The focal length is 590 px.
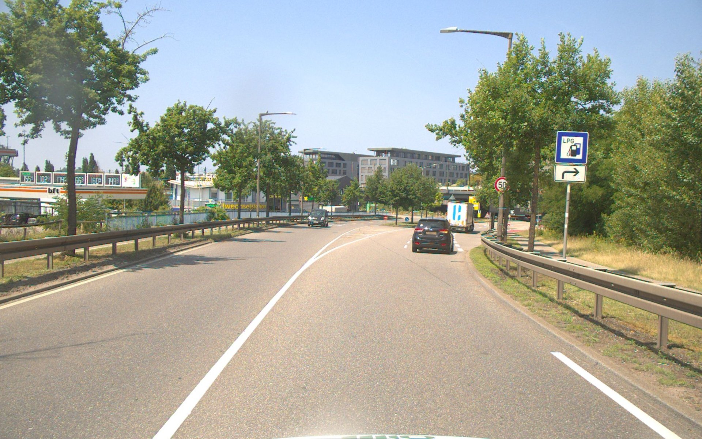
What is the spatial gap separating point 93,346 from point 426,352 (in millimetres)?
3773

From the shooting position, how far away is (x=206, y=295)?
1096 centimetres

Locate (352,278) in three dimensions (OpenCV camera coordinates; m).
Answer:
(-0.10, 1.45, 14.46)

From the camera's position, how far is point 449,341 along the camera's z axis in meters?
7.37

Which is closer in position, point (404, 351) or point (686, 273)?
point (404, 351)

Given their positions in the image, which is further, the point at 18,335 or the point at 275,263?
the point at 275,263

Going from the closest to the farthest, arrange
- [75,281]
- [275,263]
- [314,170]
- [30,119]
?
[75,281] → [30,119] → [275,263] → [314,170]

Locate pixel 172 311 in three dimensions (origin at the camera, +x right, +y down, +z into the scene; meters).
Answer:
(-2.85, 1.41, 9.12)

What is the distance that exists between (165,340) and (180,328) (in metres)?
0.78

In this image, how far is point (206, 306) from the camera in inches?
385

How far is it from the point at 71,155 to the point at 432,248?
52.3ft

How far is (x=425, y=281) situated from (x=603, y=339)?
7455 mm

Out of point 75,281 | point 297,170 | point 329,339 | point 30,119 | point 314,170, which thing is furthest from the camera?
point 314,170

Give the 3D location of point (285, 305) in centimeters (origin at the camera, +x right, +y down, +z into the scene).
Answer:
(-122, 145, 1004)

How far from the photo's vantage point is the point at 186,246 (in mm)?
22312

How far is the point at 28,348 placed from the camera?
6.49 meters

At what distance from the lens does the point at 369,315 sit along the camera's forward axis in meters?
9.21

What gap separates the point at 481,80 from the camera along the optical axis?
16.5m

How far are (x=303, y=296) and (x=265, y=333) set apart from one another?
11.6 ft

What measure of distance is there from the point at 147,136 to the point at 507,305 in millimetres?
19431

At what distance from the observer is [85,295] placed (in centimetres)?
1052

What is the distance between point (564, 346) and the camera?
7213 mm

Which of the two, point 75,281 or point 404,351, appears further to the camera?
point 75,281
